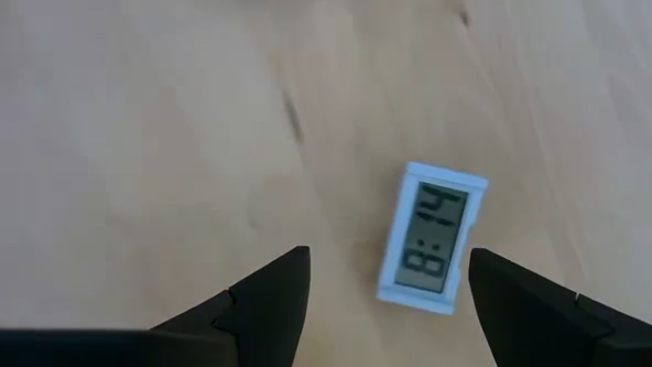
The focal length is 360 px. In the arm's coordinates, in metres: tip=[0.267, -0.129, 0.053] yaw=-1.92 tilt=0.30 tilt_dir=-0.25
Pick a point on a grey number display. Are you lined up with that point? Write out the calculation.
Grey number display: at (432, 237)
Where the gripper would land: (380, 230)
Error right in the image ~ 0.023 m
Error up in the image ~ -0.001 m
Image right, in the arm's axes = (cos(yaw), sin(yaw)) = (cos(-1.92), sin(-1.92)) = (-0.342, -0.940)
Image up, in the arm's axes = (-sin(yaw), cos(yaw)) = (0.940, -0.342)
Move = error right * image right + error up * image up = 0.023 * (-0.342, -0.940) + (-0.001) * (0.940, -0.342) = (-0.009, -0.021) m
Goal = tip + move = (0.267, -0.129) + (-0.009, -0.021) = (0.258, -0.150) m
Distance to move = sqrt((-0.009)**2 + (-0.021)**2) = 0.023 m
Lined up (within 0.02 m)? 0.023 >= 0.02, so no
